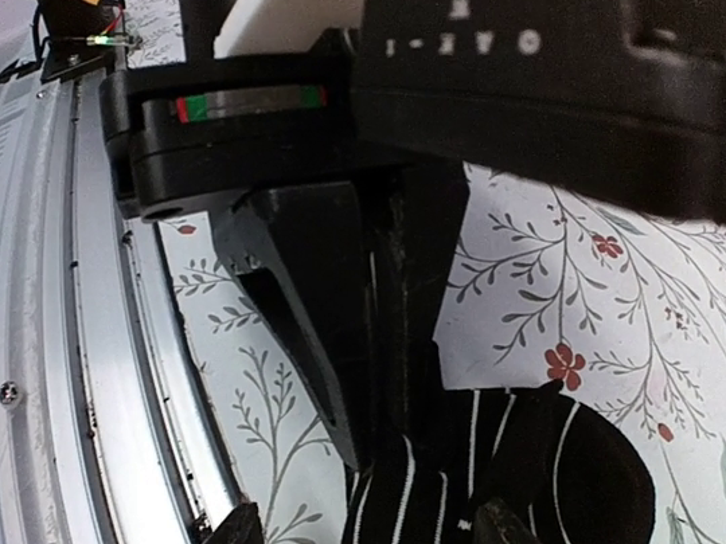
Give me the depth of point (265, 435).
Roughly 0.139 m.
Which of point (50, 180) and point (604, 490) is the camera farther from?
Point (50, 180).
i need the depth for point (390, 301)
Roughly 0.106 m.
